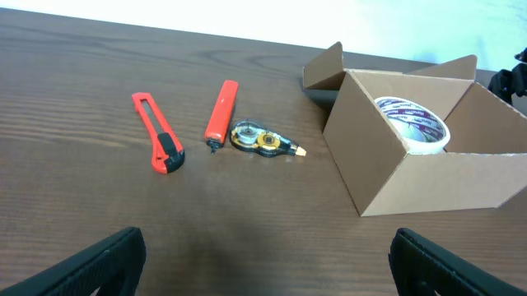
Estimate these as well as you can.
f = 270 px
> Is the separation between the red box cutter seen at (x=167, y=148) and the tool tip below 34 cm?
yes
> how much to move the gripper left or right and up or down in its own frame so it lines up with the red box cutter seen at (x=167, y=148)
left: 10.7 cm, down: 5.6 cm
